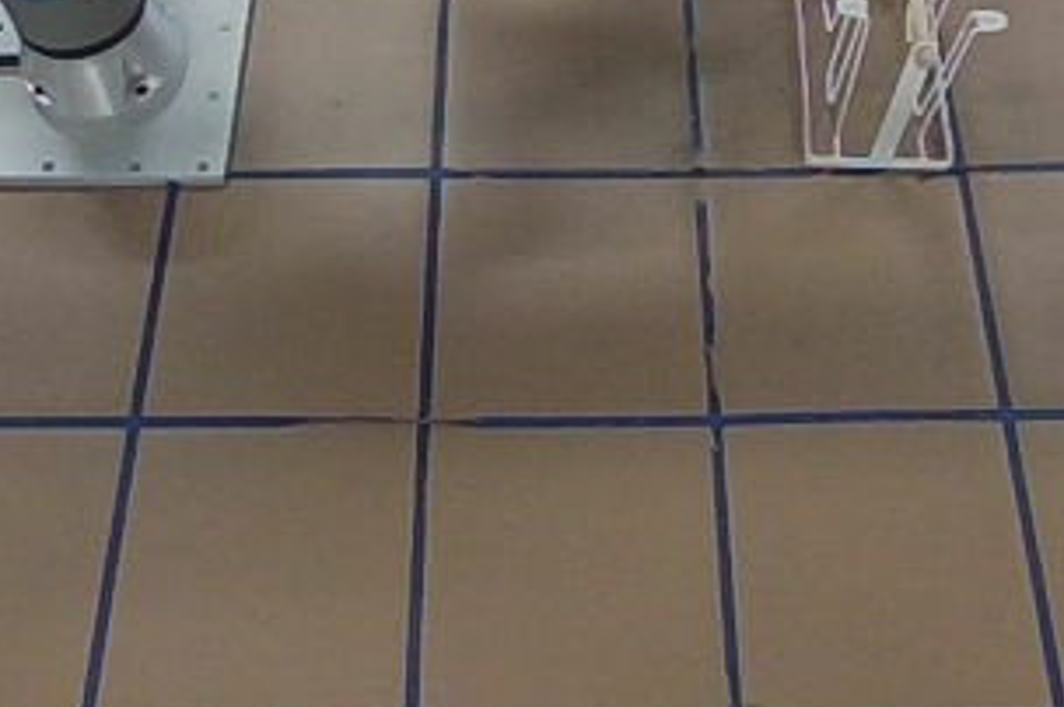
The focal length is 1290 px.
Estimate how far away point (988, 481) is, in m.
1.031
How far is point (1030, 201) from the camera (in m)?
1.158
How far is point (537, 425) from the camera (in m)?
1.057
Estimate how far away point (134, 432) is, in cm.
106.0
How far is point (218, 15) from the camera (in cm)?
125.6
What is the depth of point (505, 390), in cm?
107.9
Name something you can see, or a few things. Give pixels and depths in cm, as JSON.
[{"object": "white wire cup rack", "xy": [880, 40], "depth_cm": 124.4}]
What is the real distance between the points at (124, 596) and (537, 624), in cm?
31.8
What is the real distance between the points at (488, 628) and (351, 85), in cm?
52.5
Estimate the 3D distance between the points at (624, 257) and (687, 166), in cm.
11.2
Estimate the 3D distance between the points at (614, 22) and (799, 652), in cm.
61.3
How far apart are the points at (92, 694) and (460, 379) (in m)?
0.364
